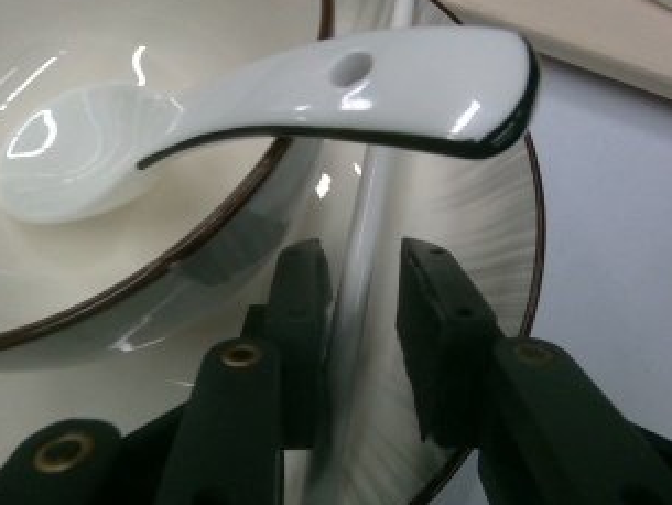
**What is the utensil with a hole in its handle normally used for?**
It is normally used for eating or serving soup and other liquid foods.

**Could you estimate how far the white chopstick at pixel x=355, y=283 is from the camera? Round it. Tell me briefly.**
It's roughly 10cm from the lens.

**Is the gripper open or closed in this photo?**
The gripper is open, with a gap between its two jaws.

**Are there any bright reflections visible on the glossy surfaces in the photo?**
Yes, bright reflections are visible on the glossy surfaces.

